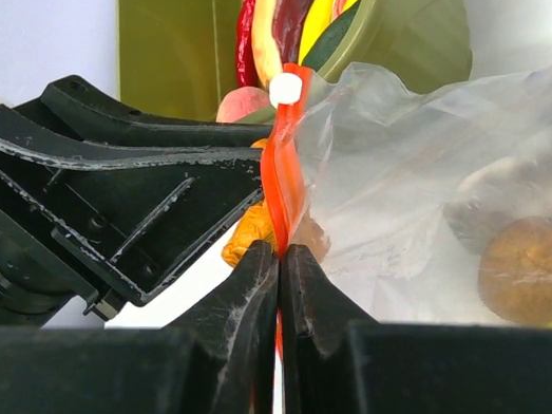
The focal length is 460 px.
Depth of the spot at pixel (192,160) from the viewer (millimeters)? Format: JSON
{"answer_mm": 175}

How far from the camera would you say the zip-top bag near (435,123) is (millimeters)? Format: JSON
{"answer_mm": 307}

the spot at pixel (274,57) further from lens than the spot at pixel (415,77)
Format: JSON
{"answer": true}

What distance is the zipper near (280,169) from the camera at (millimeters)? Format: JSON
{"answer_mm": 144}

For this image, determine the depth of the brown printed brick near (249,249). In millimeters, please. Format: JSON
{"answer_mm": null}

